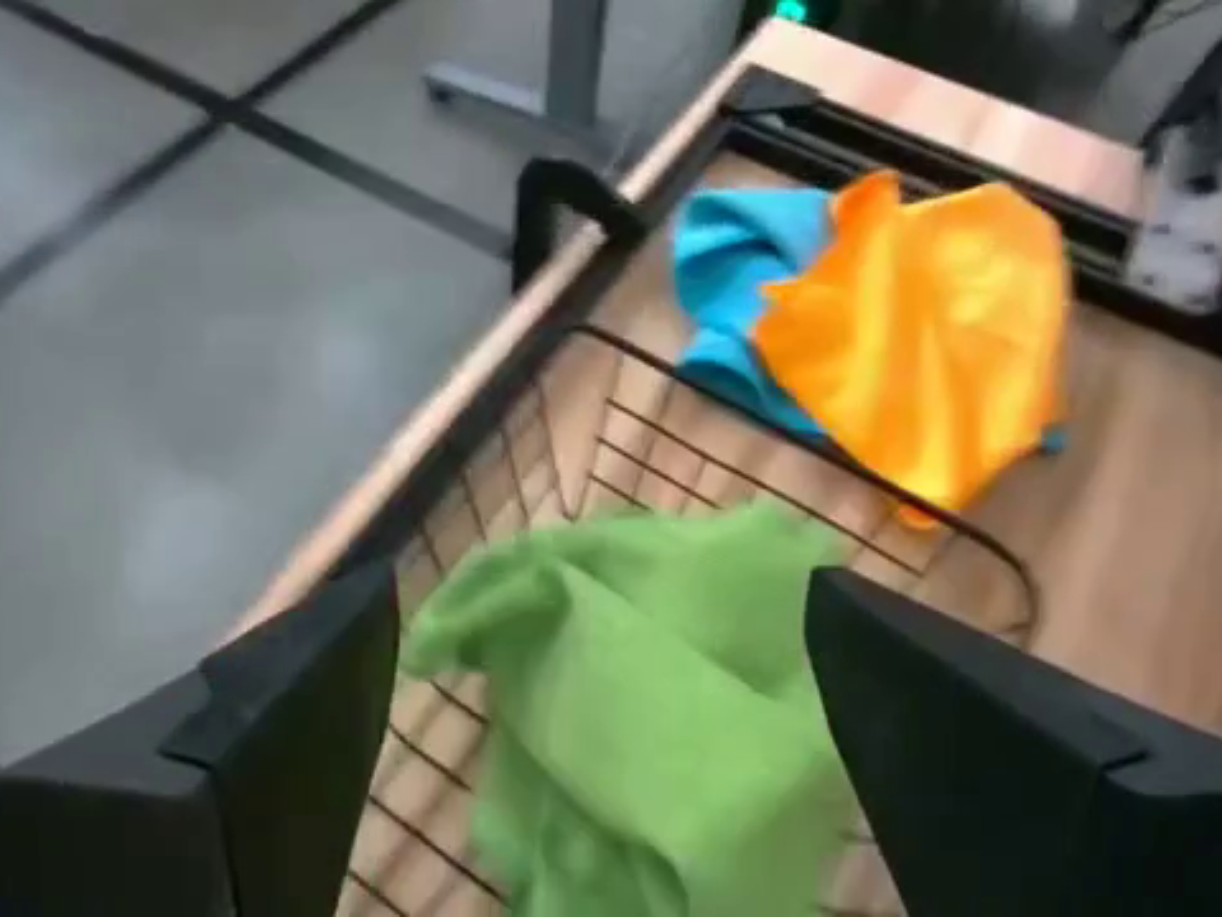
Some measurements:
Q1. will need to grip the orange towel @ 907,334, how wide is it
A1. It measures about 15.9cm.

Q2. which is deeper the green towel @ 665,785 or the orange towel @ 907,334
A2. Probably the orange towel.

Q3. How far would I have to move to get from the green towel @ 665,785 to the orange towel @ 907,334 in a straight line?
A3. They're about 31.3cm apart.

